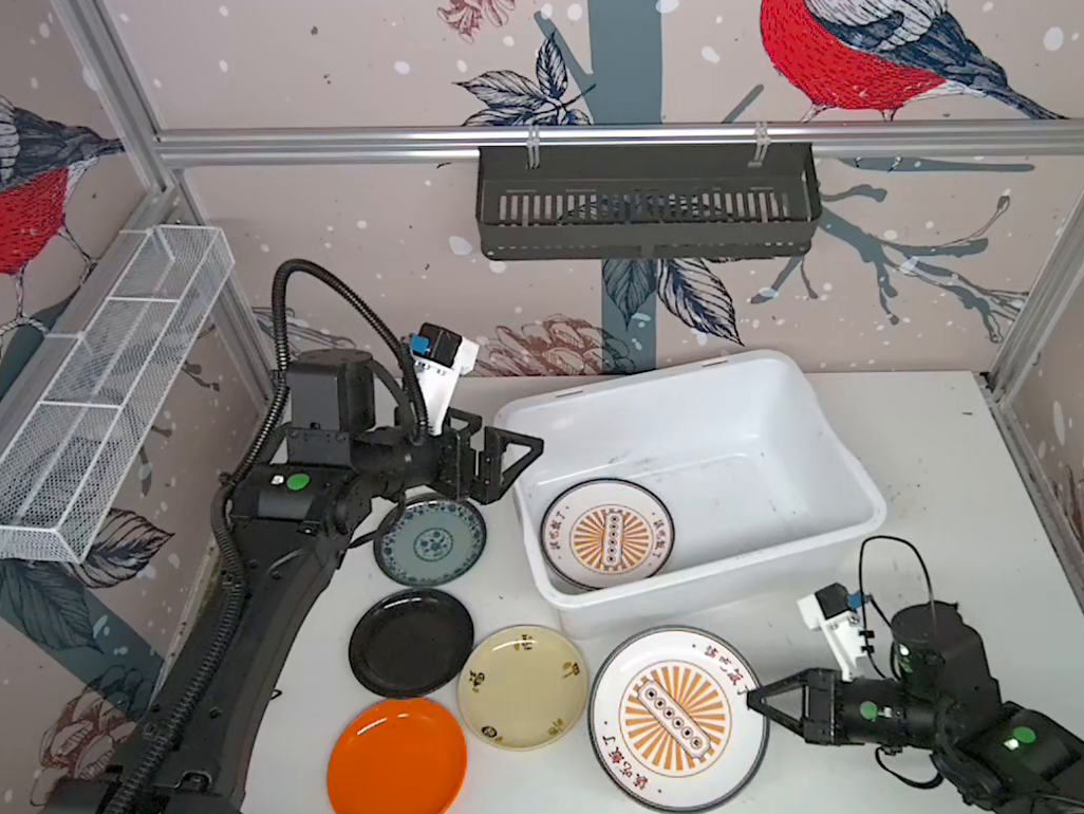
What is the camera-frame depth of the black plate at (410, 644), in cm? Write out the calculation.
Opposite edges: (347, 644), (472, 644)
Actual size ~ 15.4 cm
Size in pixels = 472 - 347 = 125 px
Focal length ~ 770 px
Distance = focal length * actual size / size in pixels = 770 * 15.4 / 125 = 94.9 cm
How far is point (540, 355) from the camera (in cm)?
124.5
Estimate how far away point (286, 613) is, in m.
0.578
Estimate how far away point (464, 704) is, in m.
0.891
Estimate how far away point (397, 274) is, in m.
1.126
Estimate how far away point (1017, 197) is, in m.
1.030
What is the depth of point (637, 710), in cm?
77.7
